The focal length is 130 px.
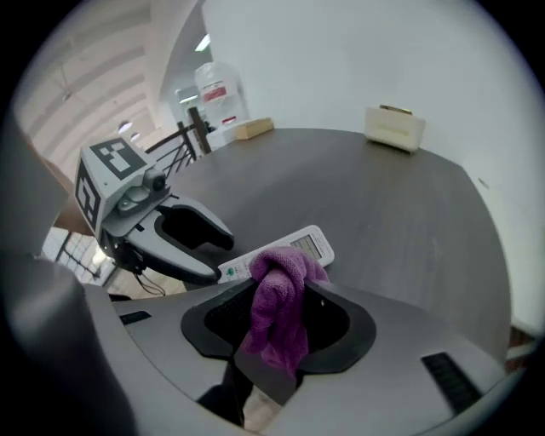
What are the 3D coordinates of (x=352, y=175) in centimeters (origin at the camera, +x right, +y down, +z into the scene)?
(16.6, -8.6, 25.2)

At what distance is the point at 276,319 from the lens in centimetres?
8.3

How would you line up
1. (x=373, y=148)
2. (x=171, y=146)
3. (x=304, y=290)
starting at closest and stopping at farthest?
(x=304, y=290)
(x=373, y=148)
(x=171, y=146)

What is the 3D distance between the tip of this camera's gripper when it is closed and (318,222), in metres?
0.11

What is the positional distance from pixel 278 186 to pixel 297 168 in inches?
3.34

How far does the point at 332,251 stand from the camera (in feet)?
0.47

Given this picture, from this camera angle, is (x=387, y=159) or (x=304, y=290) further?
(x=387, y=159)

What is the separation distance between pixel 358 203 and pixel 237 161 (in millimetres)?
412

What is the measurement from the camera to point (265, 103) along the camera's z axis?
2.128 feet

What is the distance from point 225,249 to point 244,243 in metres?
0.03

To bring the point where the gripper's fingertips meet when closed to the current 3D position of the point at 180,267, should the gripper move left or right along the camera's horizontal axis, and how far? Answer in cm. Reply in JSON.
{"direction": "left", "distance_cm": 8.0}

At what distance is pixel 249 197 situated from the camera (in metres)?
0.27

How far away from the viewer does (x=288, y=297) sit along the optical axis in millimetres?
84

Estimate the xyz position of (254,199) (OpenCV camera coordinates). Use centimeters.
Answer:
(-4.7, -3.1, 25.9)

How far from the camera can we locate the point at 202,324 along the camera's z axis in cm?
4.2

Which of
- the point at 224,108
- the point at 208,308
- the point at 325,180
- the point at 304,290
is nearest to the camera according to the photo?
the point at 208,308

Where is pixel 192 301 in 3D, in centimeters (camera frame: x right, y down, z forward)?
(-4.8, 4.9, 5.7)

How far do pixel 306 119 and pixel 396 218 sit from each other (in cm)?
67.8

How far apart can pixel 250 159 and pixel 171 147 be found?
2.31m

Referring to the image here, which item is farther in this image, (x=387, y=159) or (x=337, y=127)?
(x=337, y=127)

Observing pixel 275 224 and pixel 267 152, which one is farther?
pixel 267 152

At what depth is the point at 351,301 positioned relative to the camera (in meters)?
0.06

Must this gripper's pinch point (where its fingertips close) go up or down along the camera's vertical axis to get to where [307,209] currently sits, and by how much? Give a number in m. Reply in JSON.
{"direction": "up", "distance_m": 0.061}

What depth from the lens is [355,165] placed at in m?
0.28

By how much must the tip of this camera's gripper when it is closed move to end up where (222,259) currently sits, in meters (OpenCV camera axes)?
(-0.073, 0.012, 0.068)

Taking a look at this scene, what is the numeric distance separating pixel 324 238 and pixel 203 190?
343mm

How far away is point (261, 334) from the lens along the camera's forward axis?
3.09 inches
